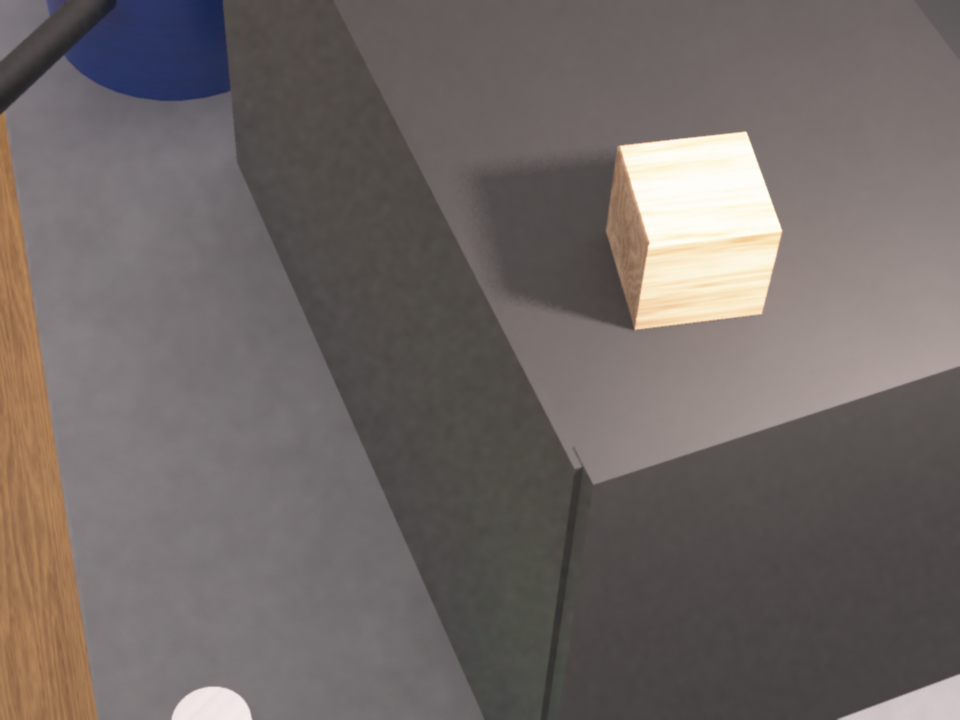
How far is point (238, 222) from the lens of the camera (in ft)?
3.932

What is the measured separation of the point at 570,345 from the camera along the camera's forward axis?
0.765m

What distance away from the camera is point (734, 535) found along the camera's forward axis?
804 mm

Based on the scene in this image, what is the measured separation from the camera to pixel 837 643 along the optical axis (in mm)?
935

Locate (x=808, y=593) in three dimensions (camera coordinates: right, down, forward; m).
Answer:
(0.145, 0.103, 0.877)

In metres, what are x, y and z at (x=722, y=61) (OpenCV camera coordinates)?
(0.105, -0.130, 0.862)

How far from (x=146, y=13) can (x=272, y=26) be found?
0.208 meters

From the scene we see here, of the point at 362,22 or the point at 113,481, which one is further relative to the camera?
the point at 113,481

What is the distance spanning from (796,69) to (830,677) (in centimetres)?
30.1

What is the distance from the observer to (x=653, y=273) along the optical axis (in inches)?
29.28

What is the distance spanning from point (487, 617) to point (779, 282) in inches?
9.47

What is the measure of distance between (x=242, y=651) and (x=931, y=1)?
20.31 inches

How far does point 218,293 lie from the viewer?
116.5cm

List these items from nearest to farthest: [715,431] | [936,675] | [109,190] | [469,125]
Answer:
[715,431], [469,125], [936,675], [109,190]

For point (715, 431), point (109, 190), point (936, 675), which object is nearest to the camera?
point (715, 431)

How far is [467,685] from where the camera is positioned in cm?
101.7

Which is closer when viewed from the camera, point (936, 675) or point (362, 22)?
point (362, 22)

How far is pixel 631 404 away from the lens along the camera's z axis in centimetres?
74.9

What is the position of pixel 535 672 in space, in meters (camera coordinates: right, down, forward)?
(0.025, 0.138, 0.876)

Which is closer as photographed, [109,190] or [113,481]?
[113,481]

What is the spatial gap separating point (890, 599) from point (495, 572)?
186mm

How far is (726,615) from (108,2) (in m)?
0.562

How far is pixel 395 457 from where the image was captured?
102.9 centimetres
